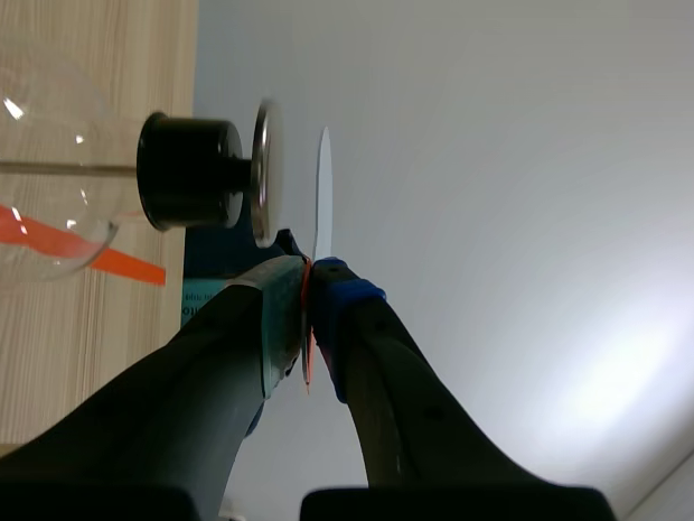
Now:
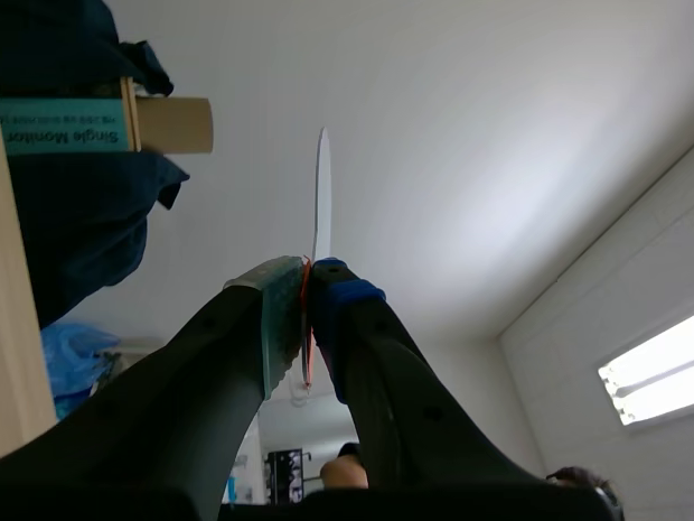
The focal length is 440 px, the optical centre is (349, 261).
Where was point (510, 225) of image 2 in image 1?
[615, 400]
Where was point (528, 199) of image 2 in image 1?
[634, 373]
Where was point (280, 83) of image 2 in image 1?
[386, 258]
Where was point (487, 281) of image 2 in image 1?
[591, 463]
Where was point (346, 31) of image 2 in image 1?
[449, 216]
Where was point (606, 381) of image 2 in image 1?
out of view
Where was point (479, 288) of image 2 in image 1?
[582, 470]
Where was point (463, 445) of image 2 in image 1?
on the gripper
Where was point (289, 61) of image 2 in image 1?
[396, 240]
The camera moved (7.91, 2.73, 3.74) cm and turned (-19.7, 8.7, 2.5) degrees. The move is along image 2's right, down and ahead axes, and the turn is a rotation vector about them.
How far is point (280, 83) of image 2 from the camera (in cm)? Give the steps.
In image 1: (386, 258)
Lens distortion: small
Corrected for the turn = (386, 258) rotated by (19.7, -8.7, -2.5) degrees = (315, 100)
Parallax in x = 315 - 280 = 35 px
Pixels from centre = 315 - 349 = -34 px
Depth = (focal length × move right - pixels from centre × move ahead) / parallax = (440 × 7.91 - (-34) × 3.74) / 35 = (3480.4 - (-127.16)) / 35 = 3607.56 / 35 = 103.1 cm
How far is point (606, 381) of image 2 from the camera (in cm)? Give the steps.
In image 1: out of view, so can't triangulate
Depth by eye ≈ 195.0 cm
